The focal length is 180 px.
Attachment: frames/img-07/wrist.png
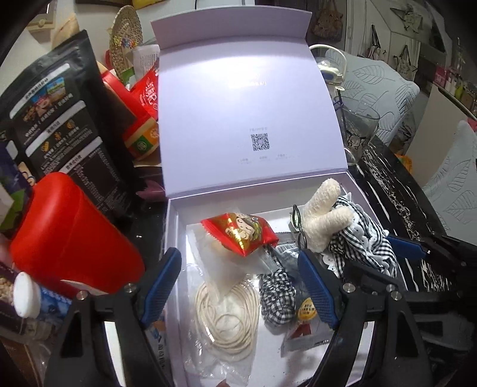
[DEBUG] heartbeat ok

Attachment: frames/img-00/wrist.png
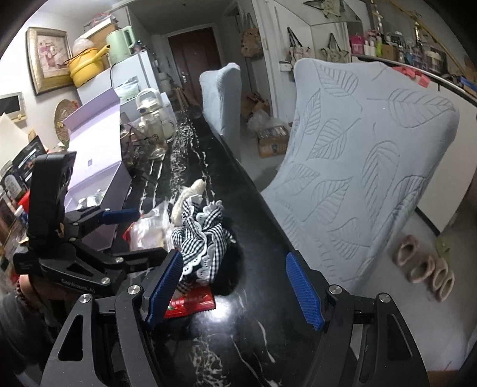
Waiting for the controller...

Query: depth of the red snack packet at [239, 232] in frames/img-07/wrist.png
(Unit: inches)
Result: 5.3 inches
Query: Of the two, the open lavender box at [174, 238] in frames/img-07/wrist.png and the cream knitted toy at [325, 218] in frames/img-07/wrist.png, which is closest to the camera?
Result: The cream knitted toy
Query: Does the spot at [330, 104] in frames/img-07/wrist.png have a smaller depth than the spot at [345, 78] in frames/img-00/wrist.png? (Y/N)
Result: Y
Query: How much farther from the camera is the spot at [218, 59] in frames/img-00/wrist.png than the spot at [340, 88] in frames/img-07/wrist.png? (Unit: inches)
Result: 101.7 inches
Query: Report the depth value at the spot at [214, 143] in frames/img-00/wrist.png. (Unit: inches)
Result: 18.2 inches
